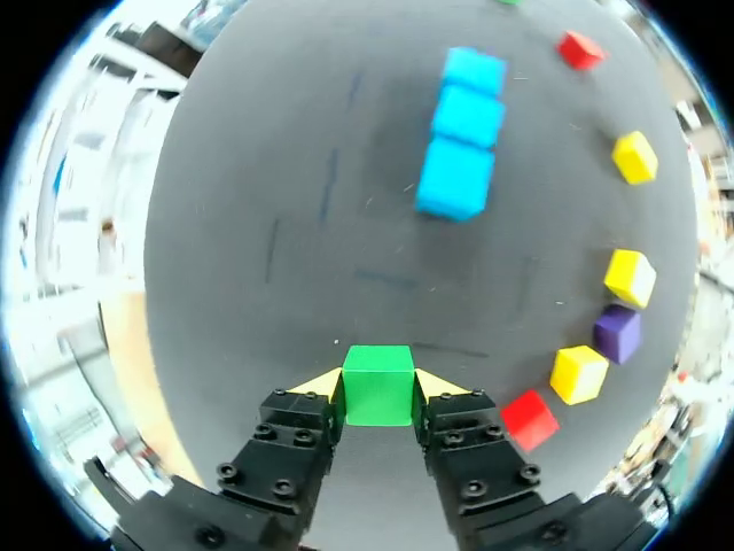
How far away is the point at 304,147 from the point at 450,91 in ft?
0.318

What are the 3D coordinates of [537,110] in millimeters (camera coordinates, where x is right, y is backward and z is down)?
(114, -112, -121)

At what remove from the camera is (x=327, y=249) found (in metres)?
0.144

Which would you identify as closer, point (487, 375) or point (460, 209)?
point (460, 209)

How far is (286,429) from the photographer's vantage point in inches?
2.41

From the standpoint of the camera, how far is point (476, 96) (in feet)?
0.302

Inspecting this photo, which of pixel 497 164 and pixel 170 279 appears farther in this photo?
pixel 170 279

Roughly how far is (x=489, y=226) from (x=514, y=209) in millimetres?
21

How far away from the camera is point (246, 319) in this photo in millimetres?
158

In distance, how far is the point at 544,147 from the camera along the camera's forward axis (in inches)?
4.56

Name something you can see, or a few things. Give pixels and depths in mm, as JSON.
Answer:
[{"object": "small green cube", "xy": [379, 373], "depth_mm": 94}]

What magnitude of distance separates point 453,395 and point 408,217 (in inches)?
3.86

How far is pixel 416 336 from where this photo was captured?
0.145m

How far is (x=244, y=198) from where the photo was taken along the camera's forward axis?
0.146 m

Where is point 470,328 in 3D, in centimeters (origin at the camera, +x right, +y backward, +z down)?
(5.7, -14.0, 3.0)

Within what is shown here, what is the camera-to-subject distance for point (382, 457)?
0.162 meters

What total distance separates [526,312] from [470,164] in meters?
0.098

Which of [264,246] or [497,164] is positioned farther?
[264,246]
